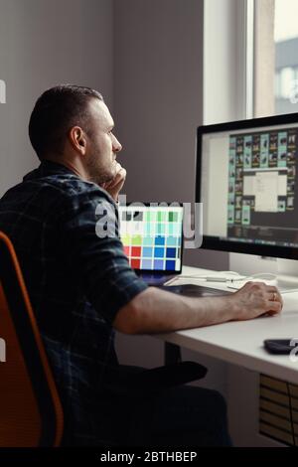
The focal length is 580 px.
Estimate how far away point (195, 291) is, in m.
1.472
